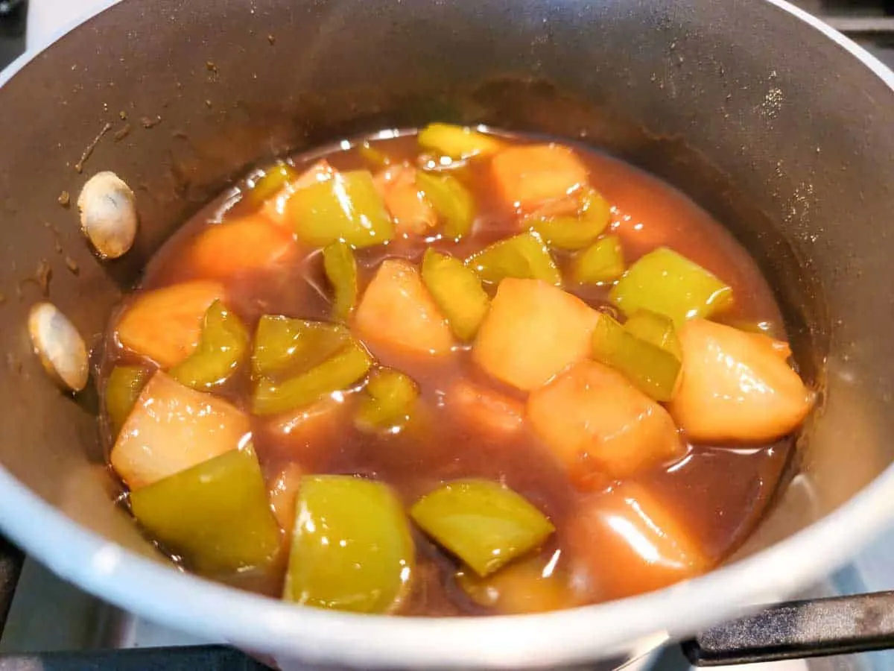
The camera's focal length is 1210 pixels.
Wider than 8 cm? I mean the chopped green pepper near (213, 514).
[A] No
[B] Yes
A
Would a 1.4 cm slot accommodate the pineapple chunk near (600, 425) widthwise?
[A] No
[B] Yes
A
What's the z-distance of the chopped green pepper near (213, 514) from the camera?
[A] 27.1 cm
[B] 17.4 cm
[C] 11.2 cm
A
